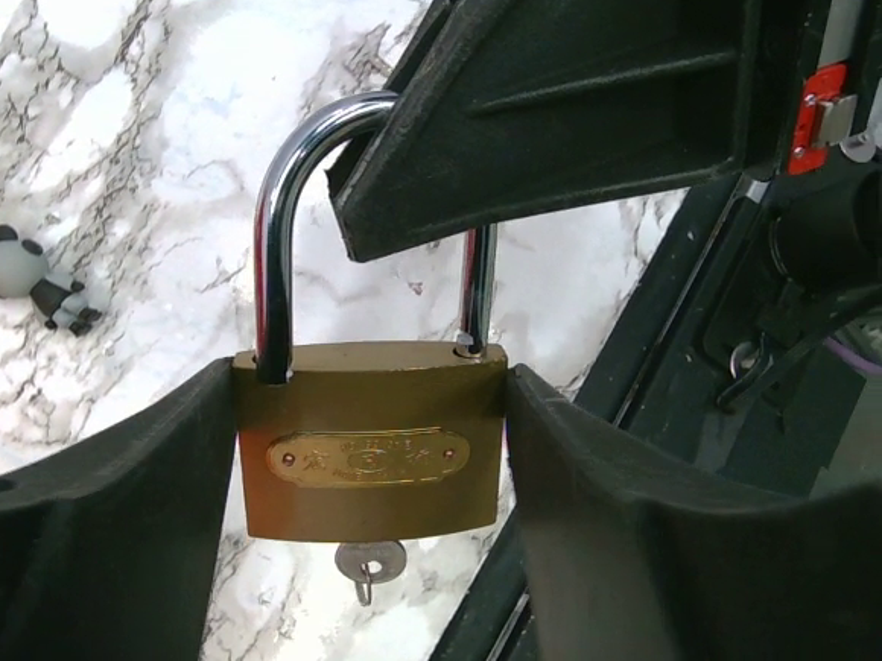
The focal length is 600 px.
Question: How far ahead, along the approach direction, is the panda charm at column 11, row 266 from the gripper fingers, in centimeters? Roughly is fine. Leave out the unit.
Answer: 10

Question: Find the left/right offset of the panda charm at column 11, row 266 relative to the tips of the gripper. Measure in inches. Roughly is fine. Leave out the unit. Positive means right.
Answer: -6

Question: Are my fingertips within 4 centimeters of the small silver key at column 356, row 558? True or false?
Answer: False.

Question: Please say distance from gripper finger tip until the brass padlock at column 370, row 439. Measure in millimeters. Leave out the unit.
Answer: 17

